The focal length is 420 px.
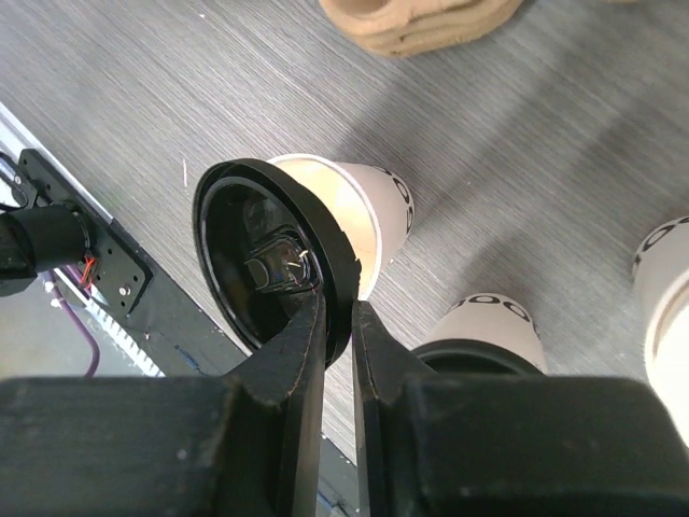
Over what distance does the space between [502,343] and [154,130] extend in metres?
0.337

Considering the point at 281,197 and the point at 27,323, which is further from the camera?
the point at 27,323

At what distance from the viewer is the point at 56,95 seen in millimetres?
411

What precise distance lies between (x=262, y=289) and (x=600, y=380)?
0.166m

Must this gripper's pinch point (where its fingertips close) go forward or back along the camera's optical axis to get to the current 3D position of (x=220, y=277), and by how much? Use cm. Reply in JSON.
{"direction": "forward", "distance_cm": 4.1}

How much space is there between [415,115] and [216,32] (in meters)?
0.171

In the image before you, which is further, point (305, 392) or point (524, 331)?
point (524, 331)

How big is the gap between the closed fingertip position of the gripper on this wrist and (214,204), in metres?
0.070

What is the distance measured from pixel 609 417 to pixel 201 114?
369mm

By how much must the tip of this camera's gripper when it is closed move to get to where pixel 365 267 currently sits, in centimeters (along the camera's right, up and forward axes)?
(1.2, 1.4, 4.2)

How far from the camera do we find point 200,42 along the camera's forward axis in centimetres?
32.9

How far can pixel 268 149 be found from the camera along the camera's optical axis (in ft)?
1.083

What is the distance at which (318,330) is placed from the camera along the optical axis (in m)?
0.109

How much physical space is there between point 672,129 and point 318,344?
0.239m

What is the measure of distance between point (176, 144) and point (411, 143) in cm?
21.1

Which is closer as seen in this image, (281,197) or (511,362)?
(281,197)

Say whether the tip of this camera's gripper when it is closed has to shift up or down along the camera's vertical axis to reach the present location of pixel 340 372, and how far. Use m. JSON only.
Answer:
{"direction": "down", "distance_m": 0.079}

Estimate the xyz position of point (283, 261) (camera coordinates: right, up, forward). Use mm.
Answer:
(-26, -1, 176)

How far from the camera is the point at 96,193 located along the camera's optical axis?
1.394 ft

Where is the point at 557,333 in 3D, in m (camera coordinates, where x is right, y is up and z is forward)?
(0.140, -0.050, 0.278)

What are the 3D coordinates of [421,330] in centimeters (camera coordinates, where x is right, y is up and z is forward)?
(5.7, -5.4, 31.8)

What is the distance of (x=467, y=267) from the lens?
291 mm

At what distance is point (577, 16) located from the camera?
0.753ft

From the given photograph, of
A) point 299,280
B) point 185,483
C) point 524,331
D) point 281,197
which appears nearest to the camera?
point 185,483

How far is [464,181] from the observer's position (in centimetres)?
27.7

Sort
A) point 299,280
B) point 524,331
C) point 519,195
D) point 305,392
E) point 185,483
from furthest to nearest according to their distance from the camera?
point 519,195 > point 524,331 > point 299,280 > point 305,392 > point 185,483

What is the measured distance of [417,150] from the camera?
0.284m
